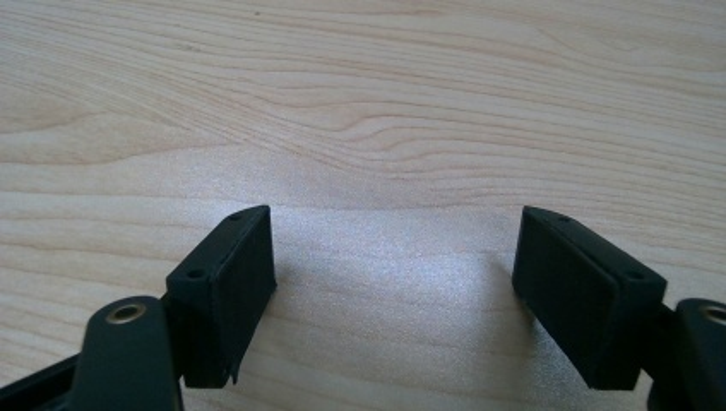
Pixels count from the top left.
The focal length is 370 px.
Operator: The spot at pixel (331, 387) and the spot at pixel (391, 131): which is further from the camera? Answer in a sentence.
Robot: The more distant is the spot at pixel (391, 131).
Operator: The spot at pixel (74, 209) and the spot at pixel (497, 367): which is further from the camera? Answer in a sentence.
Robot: The more distant is the spot at pixel (74, 209).
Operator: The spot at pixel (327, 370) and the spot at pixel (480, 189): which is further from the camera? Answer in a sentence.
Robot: The more distant is the spot at pixel (480, 189).
